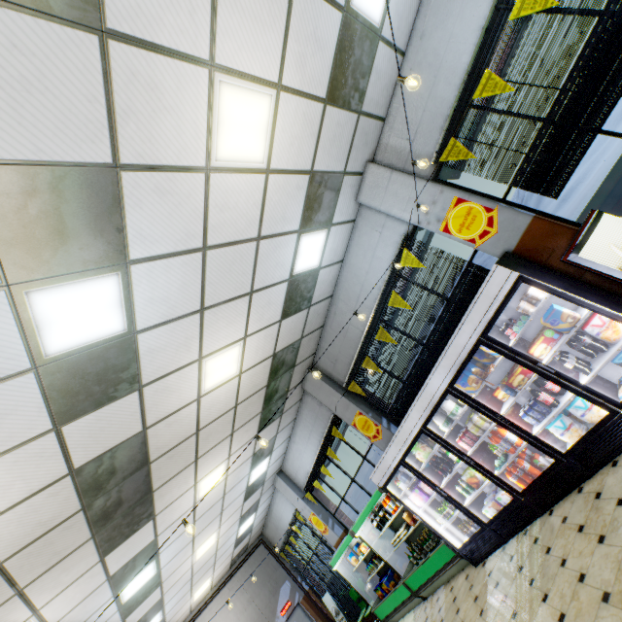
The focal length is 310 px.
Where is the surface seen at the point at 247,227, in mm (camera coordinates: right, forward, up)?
(-838, 4094, 1094)

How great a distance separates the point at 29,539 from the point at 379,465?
216 inches

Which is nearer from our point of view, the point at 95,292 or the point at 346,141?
the point at 95,292

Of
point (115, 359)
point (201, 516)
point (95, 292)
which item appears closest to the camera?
point (95, 292)

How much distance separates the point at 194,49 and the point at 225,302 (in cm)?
281

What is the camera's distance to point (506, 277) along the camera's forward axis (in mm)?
3945

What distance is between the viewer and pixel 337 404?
7.91 metres

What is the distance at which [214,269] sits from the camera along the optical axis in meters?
4.00

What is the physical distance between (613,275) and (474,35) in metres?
3.69

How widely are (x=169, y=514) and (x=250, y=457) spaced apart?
2.30m

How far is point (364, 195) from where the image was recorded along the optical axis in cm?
575

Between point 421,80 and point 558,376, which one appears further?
point 421,80

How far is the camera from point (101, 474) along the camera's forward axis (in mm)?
4250

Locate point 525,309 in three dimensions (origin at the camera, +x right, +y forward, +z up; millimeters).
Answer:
(2783, 4039, 19)

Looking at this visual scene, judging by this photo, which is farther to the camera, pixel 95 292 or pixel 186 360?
pixel 186 360

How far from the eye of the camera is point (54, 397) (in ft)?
10.4

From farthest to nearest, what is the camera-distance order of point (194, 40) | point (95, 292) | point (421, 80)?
1. point (421, 80)
2. point (95, 292)
3. point (194, 40)

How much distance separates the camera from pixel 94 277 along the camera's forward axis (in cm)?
290

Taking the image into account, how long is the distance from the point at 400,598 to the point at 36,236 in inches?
393

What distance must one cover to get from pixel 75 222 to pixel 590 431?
19.9 ft

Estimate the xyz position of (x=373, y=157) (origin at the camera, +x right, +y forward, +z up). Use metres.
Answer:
(1.14, 5.66, 2.79)

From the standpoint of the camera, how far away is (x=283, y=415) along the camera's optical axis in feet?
28.2

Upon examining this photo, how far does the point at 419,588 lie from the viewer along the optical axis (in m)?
6.94
